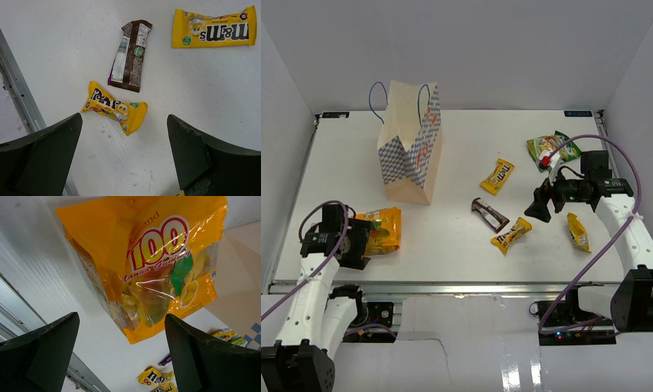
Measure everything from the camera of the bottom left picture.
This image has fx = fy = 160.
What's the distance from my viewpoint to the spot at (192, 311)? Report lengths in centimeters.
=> Maybe 20.5 centimeters.
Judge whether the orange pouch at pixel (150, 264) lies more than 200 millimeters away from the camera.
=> No.
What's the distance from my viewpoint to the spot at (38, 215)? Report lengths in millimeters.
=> Depth: 133 millimeters.
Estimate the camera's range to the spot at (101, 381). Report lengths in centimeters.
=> I'd estimate 39.5 centimeters.
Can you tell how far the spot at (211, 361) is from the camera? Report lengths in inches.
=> I'd estimate 2.6 inches.
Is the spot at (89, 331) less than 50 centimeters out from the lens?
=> Yes.
